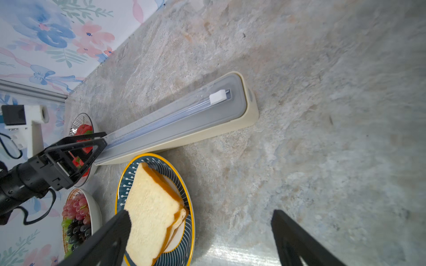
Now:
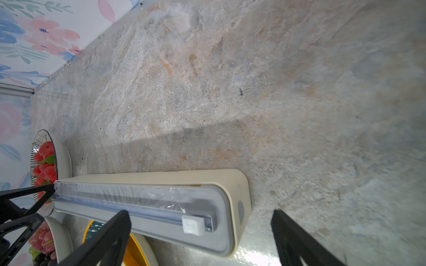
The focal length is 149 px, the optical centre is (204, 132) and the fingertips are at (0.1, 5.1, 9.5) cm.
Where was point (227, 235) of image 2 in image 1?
[241, 100]
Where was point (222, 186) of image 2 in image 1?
[235, 73]
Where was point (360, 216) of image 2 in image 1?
[336, 85]
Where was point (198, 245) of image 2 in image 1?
[221, 118]
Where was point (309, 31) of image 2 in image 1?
out of view
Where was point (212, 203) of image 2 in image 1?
[230, 84]
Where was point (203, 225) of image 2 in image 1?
[224, 93]
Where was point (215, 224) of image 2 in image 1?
[233, 95]
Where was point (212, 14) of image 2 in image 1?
out of view
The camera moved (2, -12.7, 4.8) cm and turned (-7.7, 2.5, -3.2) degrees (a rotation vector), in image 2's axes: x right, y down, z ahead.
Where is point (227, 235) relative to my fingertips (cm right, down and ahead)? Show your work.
Same point in image 1: (241, 100)
Lens distortion: small
Corrected for the turn = (241, 100) rotated by (7.7, -2.5, 3.2) degrees = (238, 81)
Parallax in y = 81 - 235 = -154 px
Pixels from centre = 81 - 132 = -51 px
Depth = (focal length × move down - pixels from centre × move ahead) / parallax = (149 × (-12.7) - (-51) × 4.8) / (-154) = (-1892.3 - (-244.8)) / (-154) = -1647.5 / (-154) = 10.7 cm
Right of the camera ≈ 1.7 cm
Down from the camera ≈ 6.9 cm
Offset = (right, down, depth) - fingertips = (1.7, 6.9, 10.7) - (0.1, 5.1, 9.5) = (1.6, 1.8, 1.2) cm
Between the fingers? no
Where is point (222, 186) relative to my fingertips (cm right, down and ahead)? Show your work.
Same point in image 1: (235, 73)
Lens distortion: small
Corrected for the turn = (235, 73) rotated by (7.7, -2.5, 3.2) degrees = (234, 51)
Parallax in y = 51 - 186 = -135 px
Pixels from centre = 51 - 132 = -81 px
Depth = (focal length × move down - pixels from centre × move ahead) / parallax = (149 × (-12.7) - (-81) × 4.8) / (-135) = (-1892.3 - (-388.8)) / (-135) = -1503.5 / (-135) = 11.1 cm
Right of the camera ≈ 1.4 cm
Down from the camera ≈ 3.7 cm
Offset = (right, down, depth) - fingertips = (1.4, 3.7, 11.1) - (0.1, 5.1, 9.5) = (1.3, -1.4, 1.6) cm
Between the fingers? no
